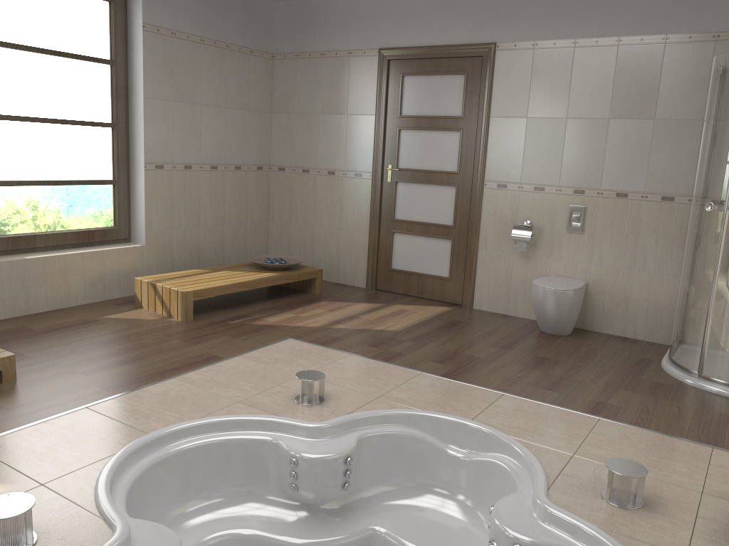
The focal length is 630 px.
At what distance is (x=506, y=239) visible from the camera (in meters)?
5.07

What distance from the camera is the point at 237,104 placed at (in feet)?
19.1

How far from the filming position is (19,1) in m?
4.26

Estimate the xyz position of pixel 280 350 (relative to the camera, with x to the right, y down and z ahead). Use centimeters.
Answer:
(-53, 48, 395)

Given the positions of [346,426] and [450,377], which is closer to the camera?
[346,426]

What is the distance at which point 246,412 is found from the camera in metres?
3.00

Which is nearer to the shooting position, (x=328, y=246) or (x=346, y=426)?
(x=346, y=426)

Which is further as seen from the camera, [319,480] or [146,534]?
[319,480]

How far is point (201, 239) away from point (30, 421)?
306 cm

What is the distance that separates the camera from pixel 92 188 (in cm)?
491

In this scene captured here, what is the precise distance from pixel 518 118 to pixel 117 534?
405cm

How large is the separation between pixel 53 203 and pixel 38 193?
14 cm

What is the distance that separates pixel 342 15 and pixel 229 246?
2.35m

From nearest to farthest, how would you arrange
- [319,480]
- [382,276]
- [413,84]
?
[319,480]
[413,84]
[382,276]

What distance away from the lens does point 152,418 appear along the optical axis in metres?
2.88

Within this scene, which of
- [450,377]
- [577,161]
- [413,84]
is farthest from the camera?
[413,84]

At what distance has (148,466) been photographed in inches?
101

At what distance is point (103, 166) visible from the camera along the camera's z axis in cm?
497

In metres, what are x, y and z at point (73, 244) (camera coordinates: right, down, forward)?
(-2.23, -0.22, 4.84)

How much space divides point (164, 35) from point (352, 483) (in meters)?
3.91

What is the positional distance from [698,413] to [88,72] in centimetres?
465

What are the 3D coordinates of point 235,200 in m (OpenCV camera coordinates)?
(-1.22, -0.69, 5.97)

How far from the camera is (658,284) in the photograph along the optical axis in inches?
177
